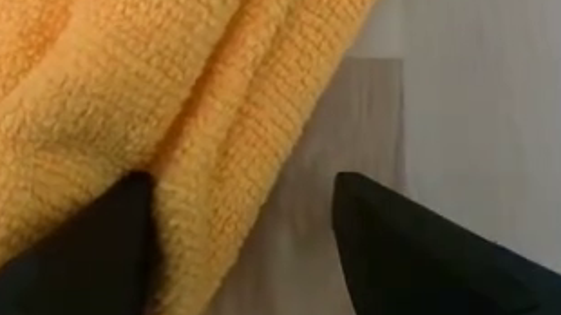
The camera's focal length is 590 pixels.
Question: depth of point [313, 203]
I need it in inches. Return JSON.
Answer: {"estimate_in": 4.3}

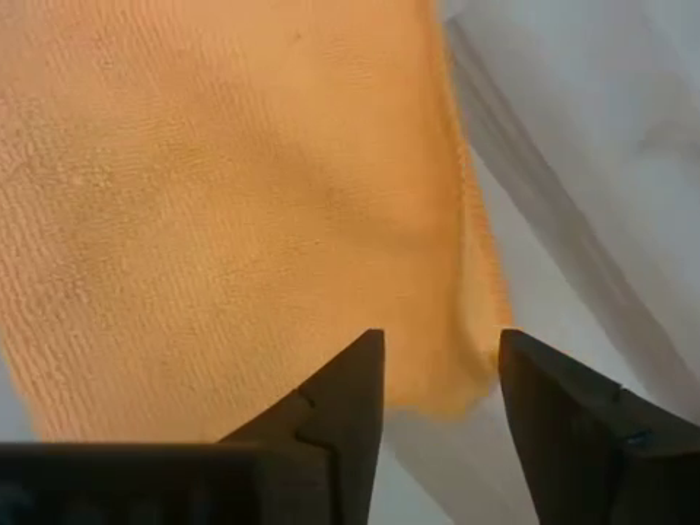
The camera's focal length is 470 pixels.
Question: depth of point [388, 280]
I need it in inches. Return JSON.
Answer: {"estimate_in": 6.2}

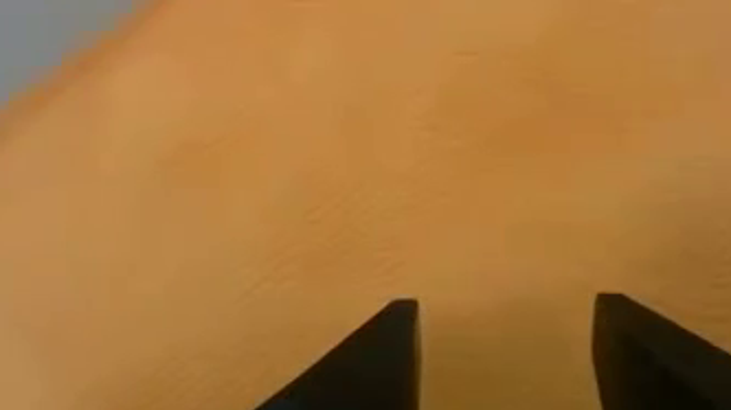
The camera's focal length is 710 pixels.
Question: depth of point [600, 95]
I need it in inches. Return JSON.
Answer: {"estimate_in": 5.0}

